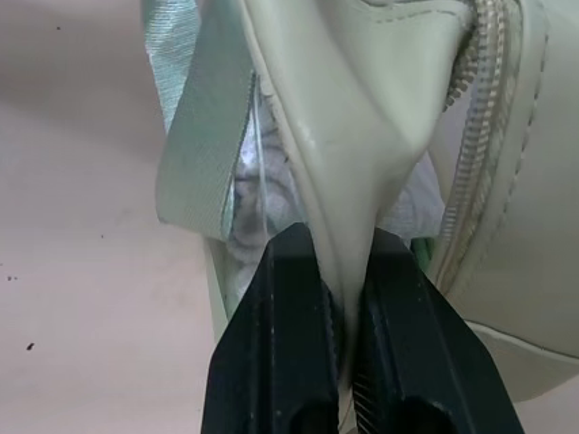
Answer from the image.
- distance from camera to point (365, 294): 7.1 cm
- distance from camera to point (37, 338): 19.1 cm
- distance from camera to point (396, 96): 7.8 cm
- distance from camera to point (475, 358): 6.5 cm
